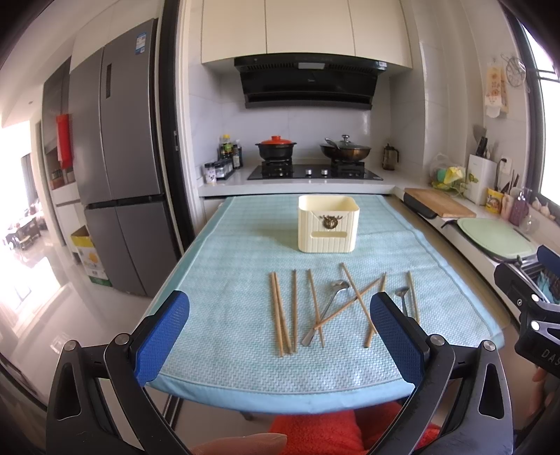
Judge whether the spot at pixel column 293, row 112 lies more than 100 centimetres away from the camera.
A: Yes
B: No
A
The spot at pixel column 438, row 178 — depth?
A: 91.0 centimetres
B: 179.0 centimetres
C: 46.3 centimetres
A
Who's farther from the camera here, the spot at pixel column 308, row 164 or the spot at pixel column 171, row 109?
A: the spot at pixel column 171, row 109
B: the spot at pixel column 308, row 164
B
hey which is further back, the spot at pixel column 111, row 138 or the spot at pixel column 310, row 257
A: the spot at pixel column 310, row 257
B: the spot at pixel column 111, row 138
B
